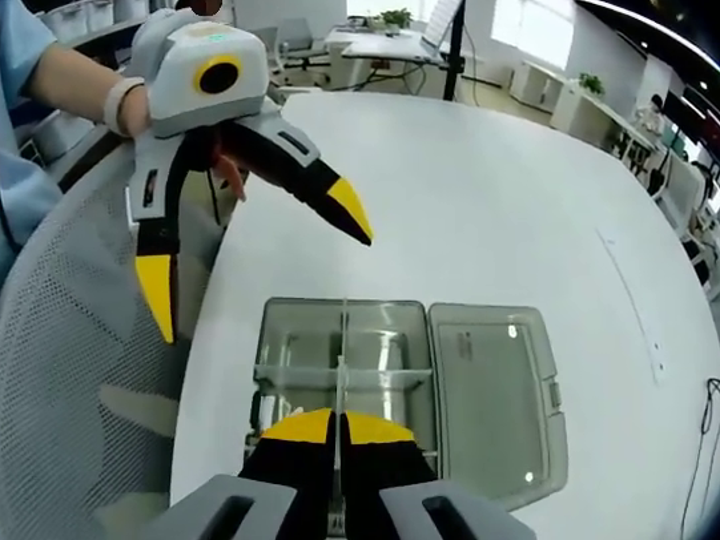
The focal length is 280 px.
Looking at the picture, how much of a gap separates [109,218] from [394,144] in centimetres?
41.3

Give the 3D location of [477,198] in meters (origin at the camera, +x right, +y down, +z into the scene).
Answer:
(0.162, -0.099, 0.358)

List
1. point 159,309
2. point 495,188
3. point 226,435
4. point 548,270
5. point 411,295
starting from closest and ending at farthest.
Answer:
point 159,309 < point 226,435 < point 411,295 < point 548,270 < point 495,188

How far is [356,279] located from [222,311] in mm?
129

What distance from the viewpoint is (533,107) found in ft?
10.734

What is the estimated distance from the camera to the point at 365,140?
43.8 cm

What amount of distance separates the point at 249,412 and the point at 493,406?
0.184 meters

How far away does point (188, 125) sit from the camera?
0.433 ft

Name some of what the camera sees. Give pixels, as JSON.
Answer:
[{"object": "mesh chair", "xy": [72, 401]}, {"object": "thin clear divider", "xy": [344, 346]}]

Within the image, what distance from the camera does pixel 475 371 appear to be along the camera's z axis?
18.8cm

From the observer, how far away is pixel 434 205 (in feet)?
1.113

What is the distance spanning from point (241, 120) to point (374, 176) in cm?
23.2

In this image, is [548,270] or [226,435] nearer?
[226,435]

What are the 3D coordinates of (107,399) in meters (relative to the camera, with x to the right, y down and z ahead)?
(-0.225, 0.114, 0.155)

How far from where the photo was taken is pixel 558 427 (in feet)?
0.510

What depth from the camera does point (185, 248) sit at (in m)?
0.252

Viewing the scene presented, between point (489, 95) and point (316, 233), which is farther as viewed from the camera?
point (489, 95)

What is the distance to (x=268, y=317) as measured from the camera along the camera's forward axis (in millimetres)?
189
